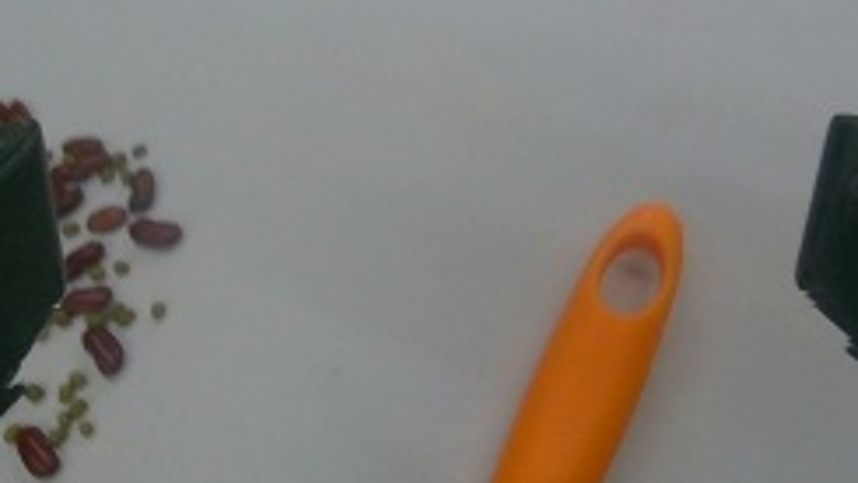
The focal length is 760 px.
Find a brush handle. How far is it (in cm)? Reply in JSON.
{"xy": [586, 376], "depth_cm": 18.4}
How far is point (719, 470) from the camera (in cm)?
18.3
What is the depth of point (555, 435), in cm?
17.8
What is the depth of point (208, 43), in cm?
28.5
